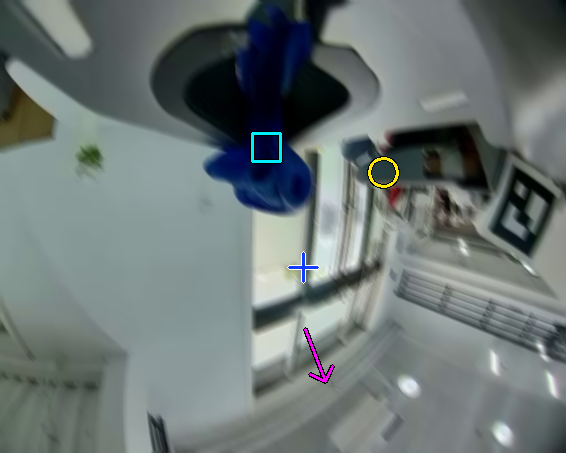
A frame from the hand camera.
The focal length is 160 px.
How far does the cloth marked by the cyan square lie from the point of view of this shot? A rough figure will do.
Approximately 0.1m

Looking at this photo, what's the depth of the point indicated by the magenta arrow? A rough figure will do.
Approximately 2.5m

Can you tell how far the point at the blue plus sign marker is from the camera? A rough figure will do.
Approximately 2.2m

